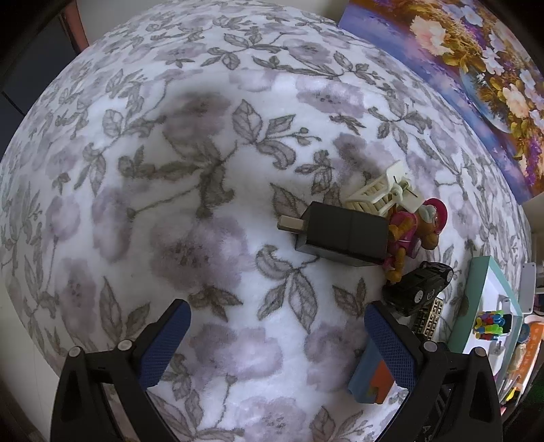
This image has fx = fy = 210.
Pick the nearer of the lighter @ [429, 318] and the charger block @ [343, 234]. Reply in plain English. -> Looking at the lighter @ [429, 318] and the charger block @ [343, 234], the camera sits closer to the charger block.
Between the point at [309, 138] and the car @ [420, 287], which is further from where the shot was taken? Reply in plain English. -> Of the two, the car @ [420, 287] and the point at [309, 138], the farther is the point at [309, 138].
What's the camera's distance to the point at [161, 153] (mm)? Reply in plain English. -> Relative to the camera, the point at [161, 153] sits at a depth of 142 millimetres.
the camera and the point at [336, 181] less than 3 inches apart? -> no
